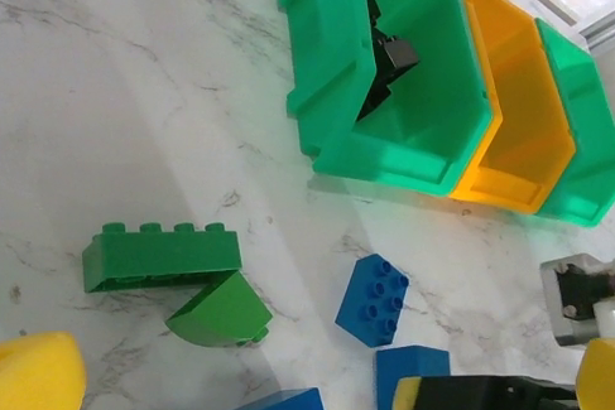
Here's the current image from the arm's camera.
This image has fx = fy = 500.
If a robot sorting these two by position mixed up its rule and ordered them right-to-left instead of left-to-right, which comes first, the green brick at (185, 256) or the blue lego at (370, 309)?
the blue lego
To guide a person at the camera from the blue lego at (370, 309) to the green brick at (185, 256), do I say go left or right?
left
